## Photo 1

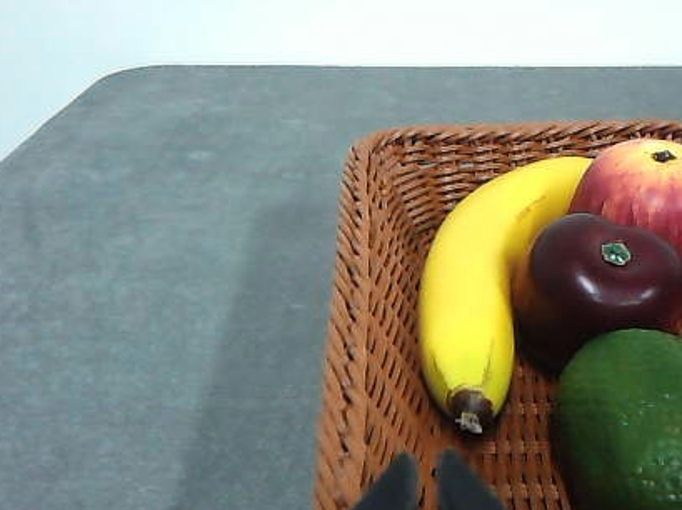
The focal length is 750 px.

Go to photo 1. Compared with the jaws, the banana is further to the right in the image.
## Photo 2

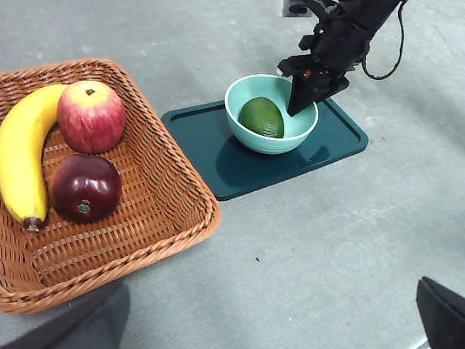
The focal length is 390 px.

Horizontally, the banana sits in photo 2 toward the left.
